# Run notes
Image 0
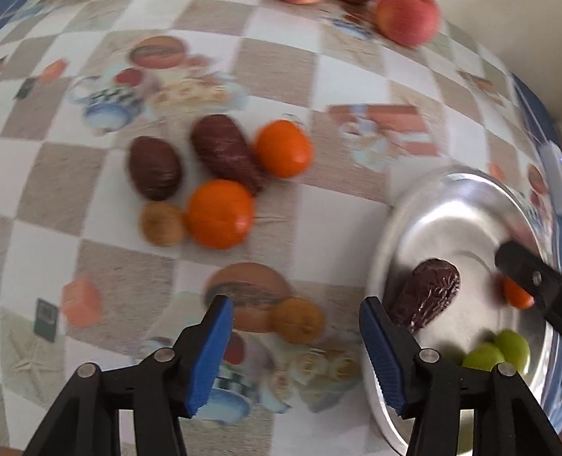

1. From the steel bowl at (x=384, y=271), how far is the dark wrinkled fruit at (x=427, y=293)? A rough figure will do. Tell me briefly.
Around 4 cm.
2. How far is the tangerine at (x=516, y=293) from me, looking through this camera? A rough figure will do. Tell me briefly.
Close to 17 cm.
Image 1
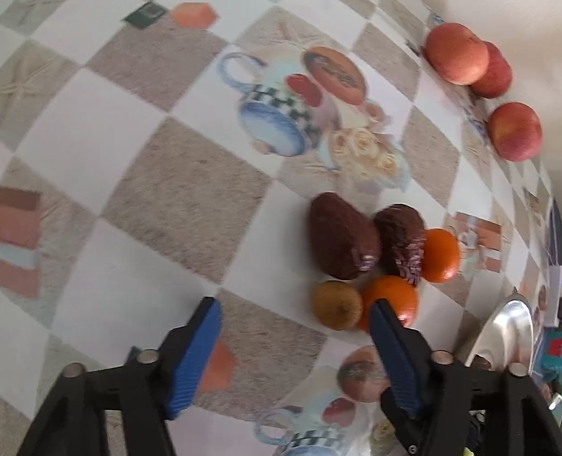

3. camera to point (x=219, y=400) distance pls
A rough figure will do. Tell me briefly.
Looks like 11 cm.
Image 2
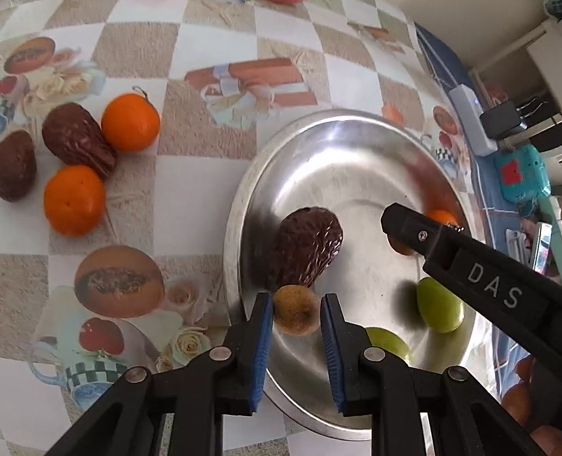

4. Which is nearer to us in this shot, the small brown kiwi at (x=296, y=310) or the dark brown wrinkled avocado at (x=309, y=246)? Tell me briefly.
The small brown kiwi, I think.
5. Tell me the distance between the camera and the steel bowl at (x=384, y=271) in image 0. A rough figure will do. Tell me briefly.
That's 14 cm.
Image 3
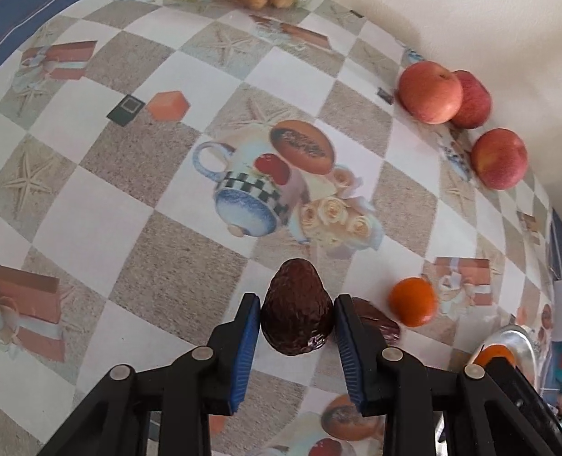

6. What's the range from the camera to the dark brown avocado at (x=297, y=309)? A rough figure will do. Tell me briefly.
10 cm.
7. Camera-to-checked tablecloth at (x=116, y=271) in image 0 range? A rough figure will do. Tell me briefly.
Roughly 13 cm.
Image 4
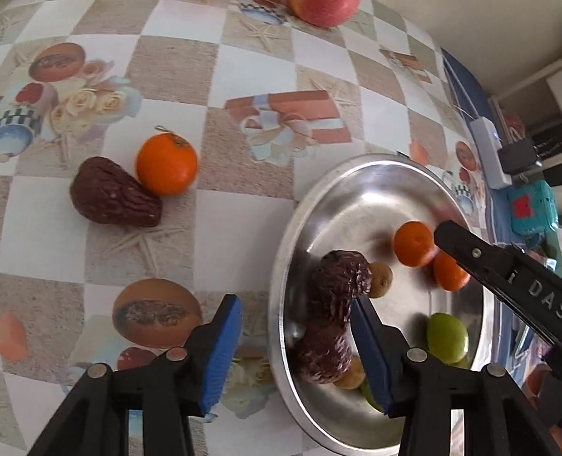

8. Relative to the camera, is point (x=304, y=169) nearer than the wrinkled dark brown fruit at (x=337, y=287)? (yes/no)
no
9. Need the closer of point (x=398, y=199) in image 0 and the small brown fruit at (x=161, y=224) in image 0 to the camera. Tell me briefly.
The small brown fruit at (x=161, y=224) in image 0, I think.
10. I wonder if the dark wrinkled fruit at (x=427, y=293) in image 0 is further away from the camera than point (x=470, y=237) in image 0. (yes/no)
no
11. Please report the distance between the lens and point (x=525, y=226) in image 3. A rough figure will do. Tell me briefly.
It's 30 cm away.
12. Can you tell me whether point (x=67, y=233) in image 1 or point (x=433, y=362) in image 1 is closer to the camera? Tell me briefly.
Going with point (x=433, y=362) in image 1.
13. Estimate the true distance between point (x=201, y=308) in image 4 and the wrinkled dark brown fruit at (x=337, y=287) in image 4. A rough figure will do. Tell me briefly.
My estimate is 8 cm.
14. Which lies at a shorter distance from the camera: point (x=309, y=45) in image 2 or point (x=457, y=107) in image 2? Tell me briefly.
Point (x=309, y=45) in image 2 is closer.
